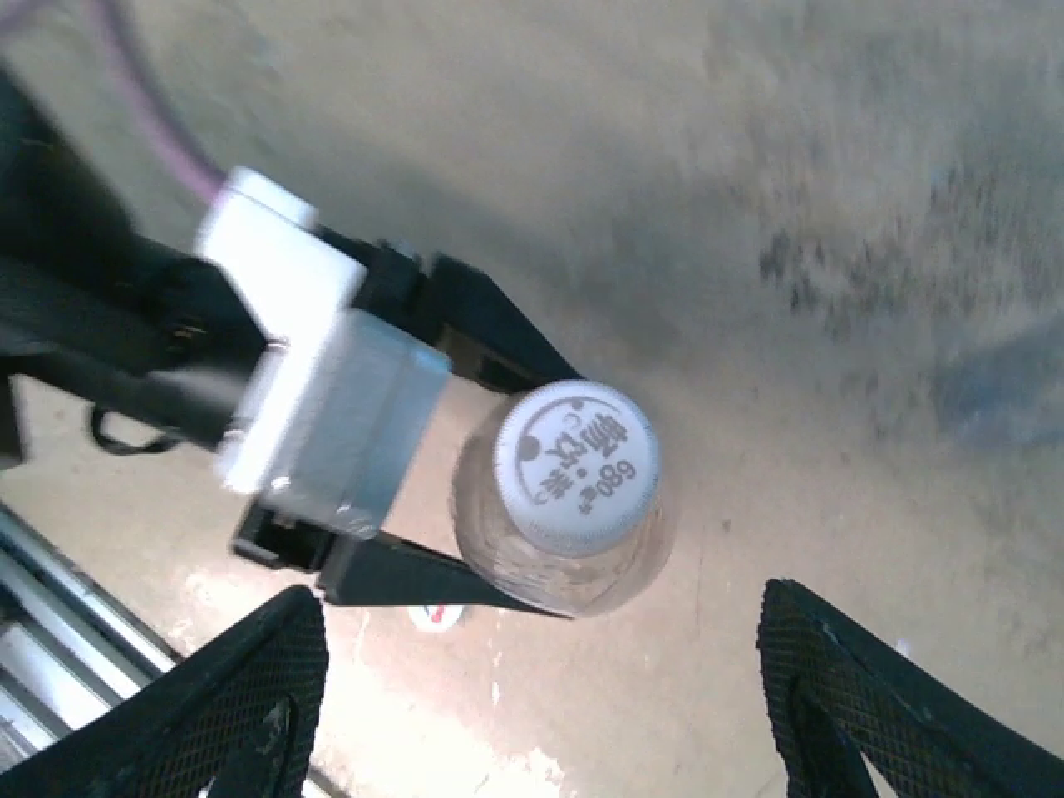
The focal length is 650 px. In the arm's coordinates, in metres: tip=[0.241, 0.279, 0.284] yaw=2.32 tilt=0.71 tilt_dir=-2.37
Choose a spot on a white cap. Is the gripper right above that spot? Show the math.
White cap: pixel (577, 464)
Where the gripper would land: (554, 564)
Offset right in the picture ≈ 0.006 m
Offset up in the picture ≈ 0.024 m
Picture right, in the arm's axes = (cos(yaw), sin(yaw)) = (cos(2.32), sin(2.32)) = (-0.681, 0.732)
Picture up, in the arm's axes = (-sin(yaw), cos(yaw)) = (-0.732, -0.681)
Move = offset right · picture right + offset up · picture up = 0.006 · (-0.681, 0.732) + 0.024 · (-0.732, -0.681) = (-0.022, -0.012) m
New position = tip + move = (0.241, 0.279) + (-0.022, -0.012) = (0.219, 0.267) m
Length of the move = √((-0.022)² + (-0.012)²) = 0.025 m
Lined up (within 0.02 m)? 0.025 ≥ 0.02, so no
